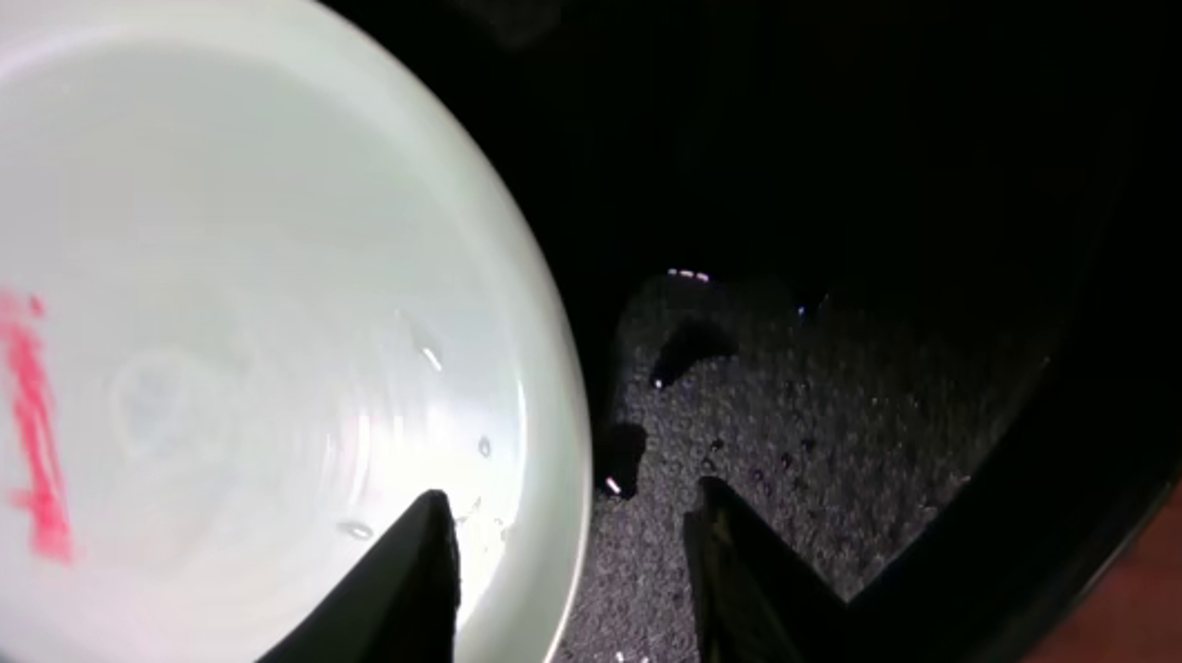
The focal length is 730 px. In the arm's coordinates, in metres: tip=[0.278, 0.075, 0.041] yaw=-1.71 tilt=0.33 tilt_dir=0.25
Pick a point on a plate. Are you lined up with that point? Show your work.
Plate: at (212, 339)
Spot straight below the gripper: (581, 445)
Gap right in the picture ≈ -0.077 m
Gap up in the picture ≈ 0.015 m
Picture right, in the arm's axes = (cos(yaw), sin(yaw)) = (cos(-1.71), sin(-1.71)) = (-0.139, -0.990)
Picture up, in the arm's axes = (-sin(yaw), cos(yaw)) = (0.990, -0.139)
Move = gap right × picture right + gap up × picture up = -0.077 × (-0.139, -0.990) + 0.015 × (0.990, -0.139) = (0.026, 0.074) m
Goal = tip + move = (0.278, 0.075) + (0.026, 0.074) = (0.304, 0.149) m
Distance to move = √(0.026² + 0.074²) = 0.078 m
Lined up (within 0.02 m)? 0.078 ≥ 0.02, so no
